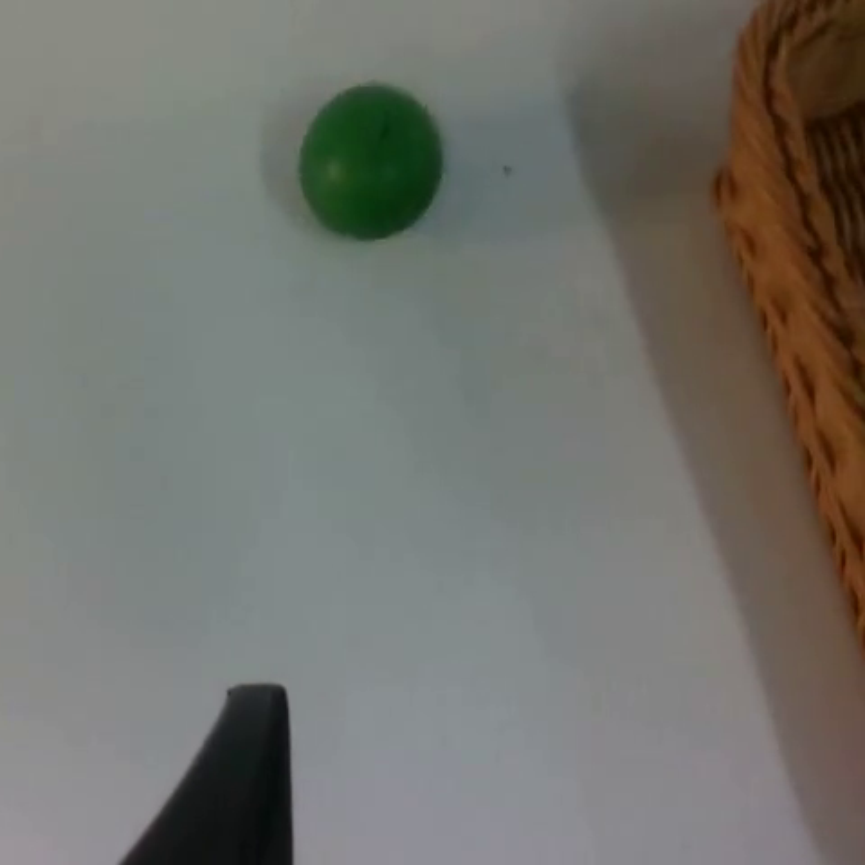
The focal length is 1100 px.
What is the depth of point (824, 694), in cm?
35.8
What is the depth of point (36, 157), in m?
0.349
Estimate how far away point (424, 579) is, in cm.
34.6
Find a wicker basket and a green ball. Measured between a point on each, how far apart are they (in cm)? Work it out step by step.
Wicker basket: pixel (793, 271), depth: about 31.6 cm
Green ball: pixel (370, 161), depth: about 32.2 cm
Difference in the image plane: about 12.4 cm
Depth difference = 32.2 - 31.6 = 0.6 cm
Distance = sqrt(difference in the image plane^2 + depth difference^2) = sqrt(12.4^2 + 0.6^2) = 12.4 cm
